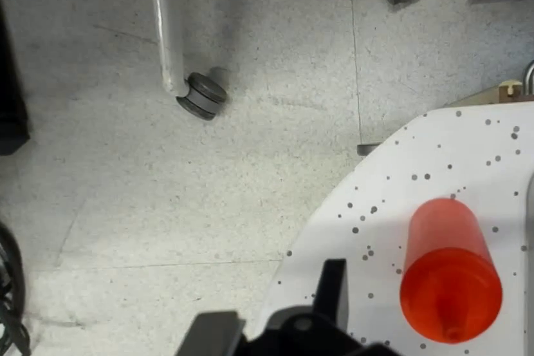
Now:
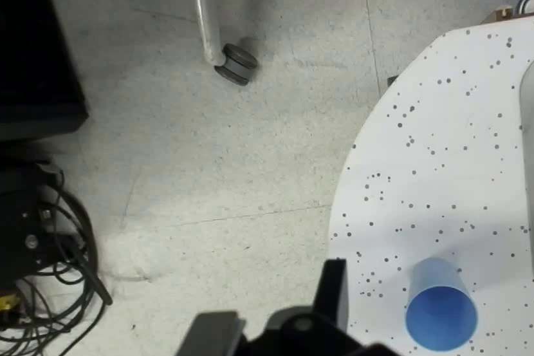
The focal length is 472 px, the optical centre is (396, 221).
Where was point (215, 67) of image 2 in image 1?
[177, 98]
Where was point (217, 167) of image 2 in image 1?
[172, 207]
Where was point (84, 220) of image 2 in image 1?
[13, 253]
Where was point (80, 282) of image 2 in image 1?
[0, 324]
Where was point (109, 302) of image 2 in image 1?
[31, 349]
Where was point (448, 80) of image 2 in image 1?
[427, 176]
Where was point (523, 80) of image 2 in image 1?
[530, 185]
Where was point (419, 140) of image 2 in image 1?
[381, 251]
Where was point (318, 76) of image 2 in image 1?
[293, 117]
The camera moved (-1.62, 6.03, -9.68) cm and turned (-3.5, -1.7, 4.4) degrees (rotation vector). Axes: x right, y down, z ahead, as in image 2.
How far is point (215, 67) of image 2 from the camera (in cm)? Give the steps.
Match in image 1: (177, 98)
Lens distortion: small
With the camera's turn undone = (177, 98) rotated by (3.5, 1.7, -4.4) degrees = (180, 85)
Parallax in x = 180 - 215 = -35 px
Pixels from centre = 180 - 396 = -216 px
Depth = (focal length · move right - pixels from centre · move ahead) / parallax = (472 · (-1.62) - (-216) · (-9.68)) / (-35) = (-764.64 - 2090.88) / (-35) = -2855.52 / (-35) = 81.6 cm
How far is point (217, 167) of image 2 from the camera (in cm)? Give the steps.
Match in image 1: (172, 207)
Lens distortion: small
With the camera's turn undone = (172, 207) rotated by (3.5, 1.7, -4.4) degrees = (187, 195)
Parallax in x = 187 - 217 = -30 px
Pixels from centre = 187 - 396 = -209 px
Depth = (focal length · move right - pixels from centre · move ahead) / parallax = (472 · (-1.62) - (-209) · (-9.68)) / (-30) = (-764.64 - 2023.12) / (-30) = -2787.76 / (-30) = 92.9 cm
